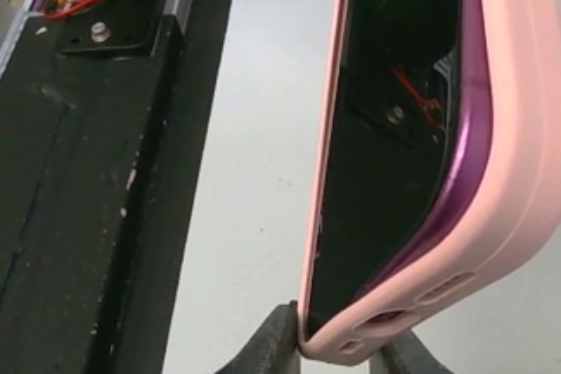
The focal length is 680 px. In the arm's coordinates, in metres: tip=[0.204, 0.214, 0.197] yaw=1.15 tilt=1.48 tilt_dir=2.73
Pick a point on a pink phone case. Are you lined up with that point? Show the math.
Pink phone case: pixel (515, 213)
Spot straight below the gripper: (334, 321)
Offset right in the picture ≈ 0.028 m
Offset up in the picture ≈ -0.021 m (measured in the arm's xy plane; from this camera angle, the point appears above the landing spot)
Picture right, in the arm's axes = (cos(yaw), sin(yaw)) = (cos(1.15), sin(1.15)) = (0.408, 0.913)
Picture up, in the arm's axes = (-sin(yaw), cos(yaw)) = (-0.913, 0.408)
Move = offset right · picture right + offset up · picture up = 0.028 · (0.408, 0.913) + (-0.021) · (-0.913, 0.408) = (0.031, 0.017) m
New position = tip + move = (0.204, 0.214) + (0.031, 0.017) = (0.235, 0.231) m
Distance to move = √(0.031² + 0.017²) = 0.035 m
Lined up (within 0.02 m)? 0.035 ≥ 0.02, so no
